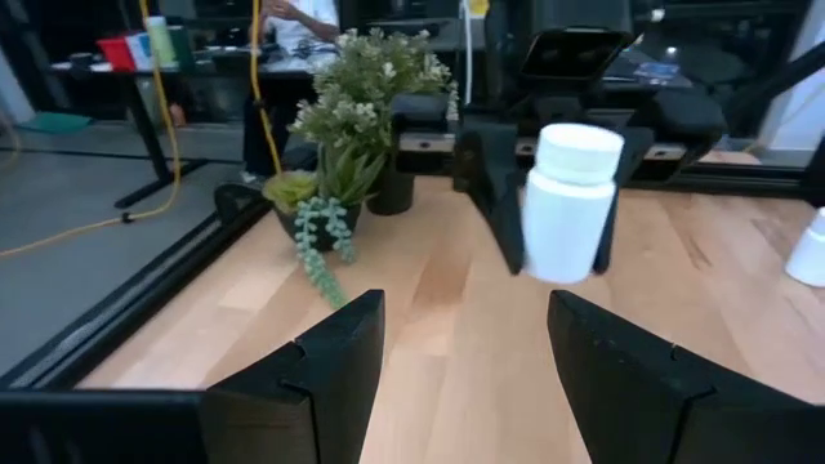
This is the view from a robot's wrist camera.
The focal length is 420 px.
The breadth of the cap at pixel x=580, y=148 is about 3.5 cm.
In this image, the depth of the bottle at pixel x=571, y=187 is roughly 18.7 cm.
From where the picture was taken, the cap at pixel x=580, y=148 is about 17.8 cm away.
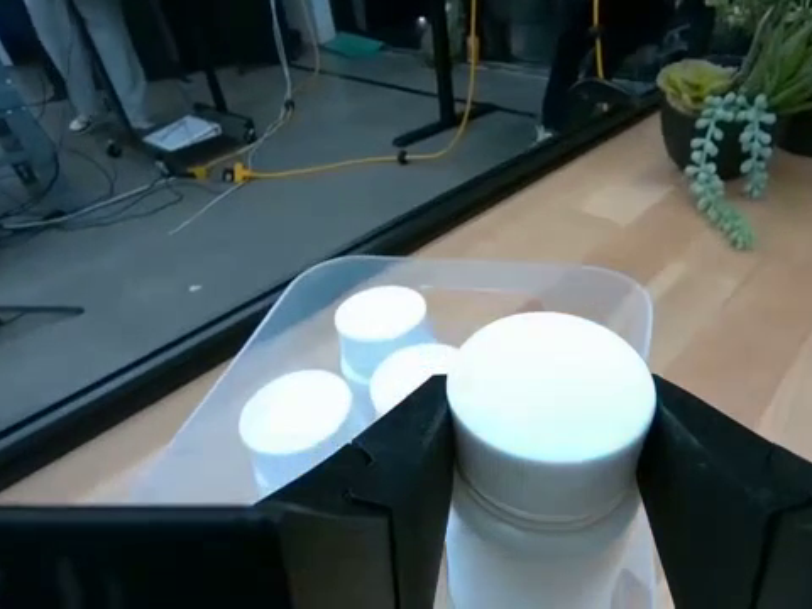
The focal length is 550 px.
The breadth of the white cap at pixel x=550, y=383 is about 3.3 cm.
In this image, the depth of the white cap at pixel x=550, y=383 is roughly 9.5 cm.
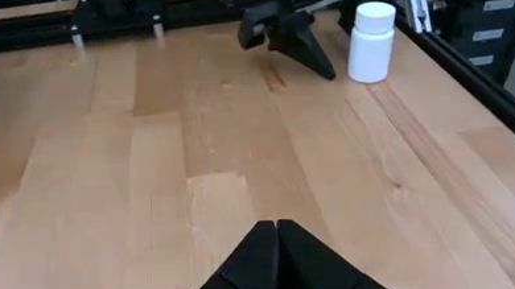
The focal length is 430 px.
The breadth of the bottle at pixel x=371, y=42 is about 3.9 cm.
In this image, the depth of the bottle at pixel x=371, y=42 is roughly 41.6 cm.
